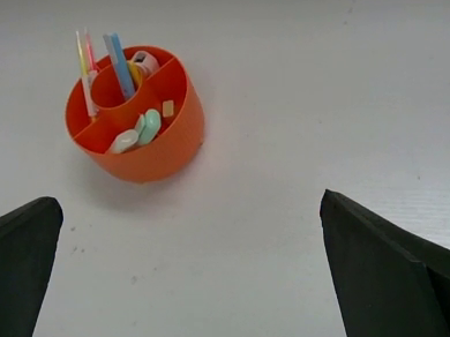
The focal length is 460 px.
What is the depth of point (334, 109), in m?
0.542
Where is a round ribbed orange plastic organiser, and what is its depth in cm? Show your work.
Position in the image: (158, 159)
Opposite edges: (95, 160), (184, 70)
Apparent size = √((184 − 95)² + (160 − 70)²) = 127 px
Physical size ≈ 14.5 cm
Depth = focal length × physical size ÷ apparent size = 460 × 14.5 ÷ 127 = 52.5 cm
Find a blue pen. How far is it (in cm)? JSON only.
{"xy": [112, 40], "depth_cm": 48.2}
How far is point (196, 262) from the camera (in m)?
0.495
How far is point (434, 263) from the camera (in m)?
0.086
